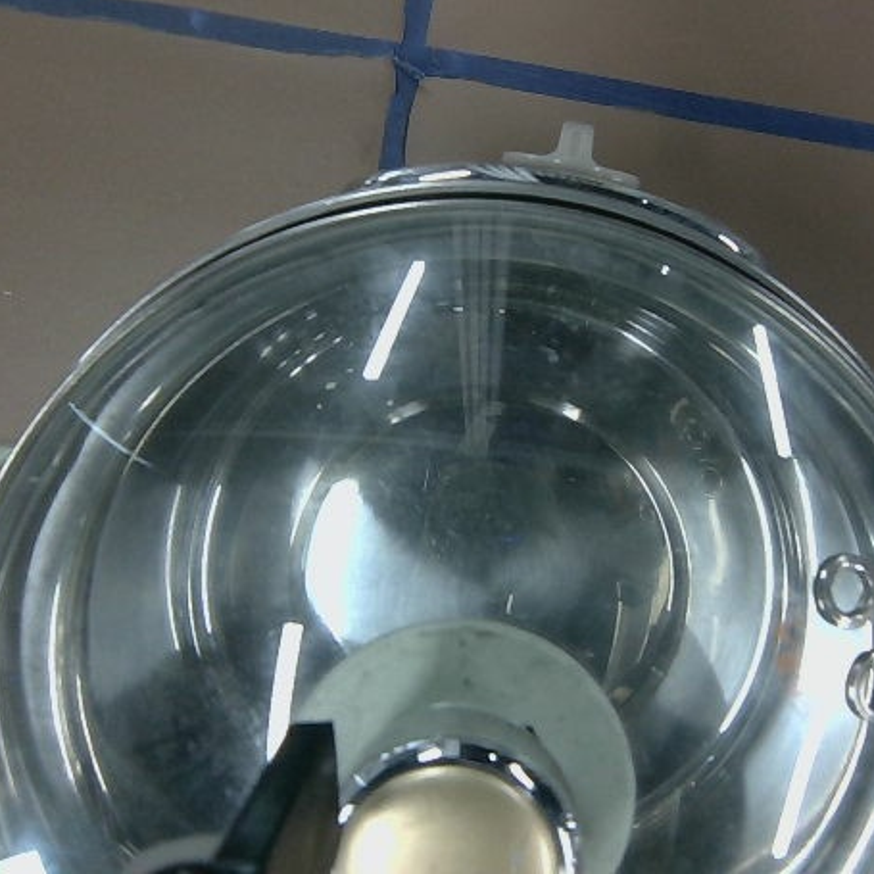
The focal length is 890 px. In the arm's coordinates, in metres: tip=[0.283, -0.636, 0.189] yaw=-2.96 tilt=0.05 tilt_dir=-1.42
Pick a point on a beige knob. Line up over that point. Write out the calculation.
Beige knob: at (454, 805)
Going straight down, the gripper lands at: (599, 714)
Error right in the image ≈ -0.025 m
Error up in the image ≈ -0.005 m
Image right, in the arm's axes = (cos(yaw), sin(yaw)) = (cos(-2.96), sin(-2.96)) = (-0.984, -0.181)
Image up, in the arm's axes = (-sin(yaw), cos(yaw)) = (0.181, -0.984)
Move = error right × image right + error up × image up = -0.025 × (-0.984, -0.181) + (-0.005) × (0.181, -0.984) = (0.024, 0.009) m
Goal = tip + move = (0.283, -0.636) + (0.024, 0.009) = (0.307, -0.627) m
Length of the move = √(0.024² + 0.009²) = 0.026 m
Lined up already (within 0.02 m)? 0.026 ≥ 0.02, so no
